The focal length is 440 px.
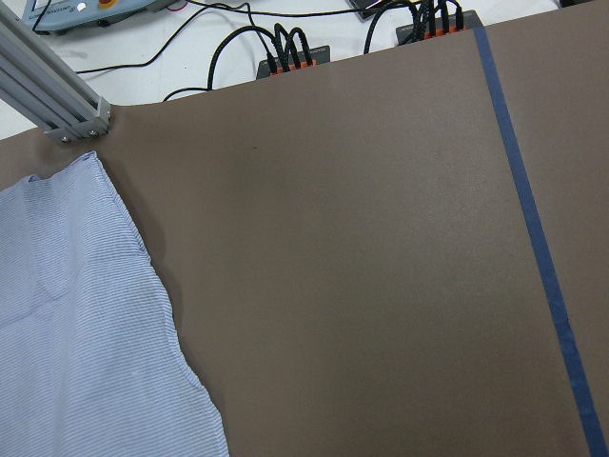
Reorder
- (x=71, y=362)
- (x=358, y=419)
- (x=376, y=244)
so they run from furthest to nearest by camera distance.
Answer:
1. (x=71, y=362)
2. (x=376, y=244)
3. (x=358, y=419)

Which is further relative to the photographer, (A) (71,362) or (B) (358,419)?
(A) (71,362)

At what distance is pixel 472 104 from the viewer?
37.2cm

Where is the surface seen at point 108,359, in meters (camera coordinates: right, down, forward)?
(-0.162, 0.109, 0.363)

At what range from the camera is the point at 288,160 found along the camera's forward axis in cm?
39.6

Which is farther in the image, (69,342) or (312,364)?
(69,342)

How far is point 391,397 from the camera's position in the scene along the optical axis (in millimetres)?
302

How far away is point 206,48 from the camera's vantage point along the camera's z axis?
24.74 inches

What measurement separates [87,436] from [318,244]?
0.232 metres

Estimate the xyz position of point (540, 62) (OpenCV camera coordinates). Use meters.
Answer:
(0.199, -0.139, 0.371)

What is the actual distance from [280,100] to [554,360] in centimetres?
31.2

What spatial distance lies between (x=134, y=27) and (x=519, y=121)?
59.5 centimetres

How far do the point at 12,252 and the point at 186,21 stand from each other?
1.374 feet

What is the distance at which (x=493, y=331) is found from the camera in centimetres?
30.2

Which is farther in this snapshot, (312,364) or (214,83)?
(214,83)

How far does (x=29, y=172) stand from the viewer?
0.473m

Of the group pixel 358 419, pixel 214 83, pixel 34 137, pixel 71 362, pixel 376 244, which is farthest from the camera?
pixel 214 83

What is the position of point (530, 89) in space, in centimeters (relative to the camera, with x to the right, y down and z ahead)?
(18.6, -11.3, 36.4)

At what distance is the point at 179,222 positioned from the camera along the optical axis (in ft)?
1.316

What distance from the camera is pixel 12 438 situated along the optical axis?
0.355 metres

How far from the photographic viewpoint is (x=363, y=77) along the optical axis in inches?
16.16

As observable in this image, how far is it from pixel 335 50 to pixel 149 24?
31.3 cm

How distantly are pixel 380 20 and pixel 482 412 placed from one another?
0.474 m
